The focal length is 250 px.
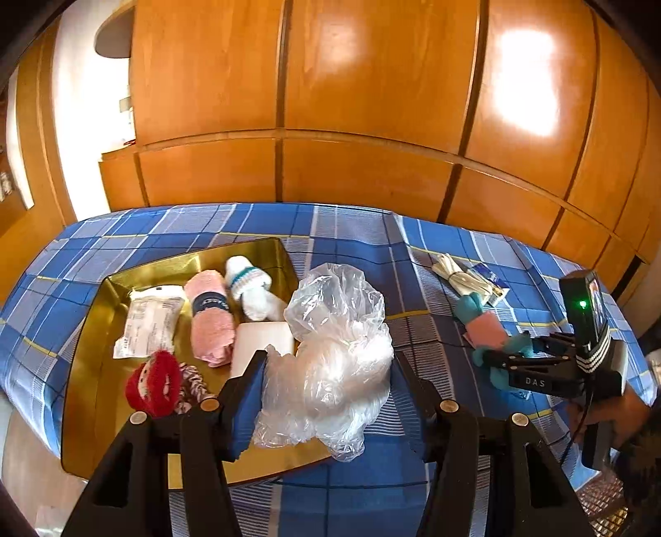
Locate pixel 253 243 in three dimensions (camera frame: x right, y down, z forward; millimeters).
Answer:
(-100, -59, 323)

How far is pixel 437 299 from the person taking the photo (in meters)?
0.338

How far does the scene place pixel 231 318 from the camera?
0.251 meters

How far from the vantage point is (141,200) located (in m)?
0.525

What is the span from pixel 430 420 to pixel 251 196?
56.7 cm

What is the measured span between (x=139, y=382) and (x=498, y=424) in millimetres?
259

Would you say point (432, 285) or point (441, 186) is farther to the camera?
point (441, 186)

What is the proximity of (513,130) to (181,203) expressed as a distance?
0.811 metres

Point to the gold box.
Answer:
(95, 355)

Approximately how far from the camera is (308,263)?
1.211 feet

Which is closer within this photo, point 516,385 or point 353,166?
point 516,385

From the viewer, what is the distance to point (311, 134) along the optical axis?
0.437 m

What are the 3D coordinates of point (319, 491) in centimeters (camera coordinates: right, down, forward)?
(-0.8, 16.6, 15.8)

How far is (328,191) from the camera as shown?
20.53 inches

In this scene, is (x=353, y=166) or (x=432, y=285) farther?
(x=353, y=166)

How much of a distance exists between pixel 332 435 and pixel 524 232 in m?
0.730

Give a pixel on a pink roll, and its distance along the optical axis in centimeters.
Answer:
(209,318), 23.4 centimeters

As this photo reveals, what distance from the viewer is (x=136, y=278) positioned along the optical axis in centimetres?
28.3

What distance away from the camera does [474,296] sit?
0.303 m
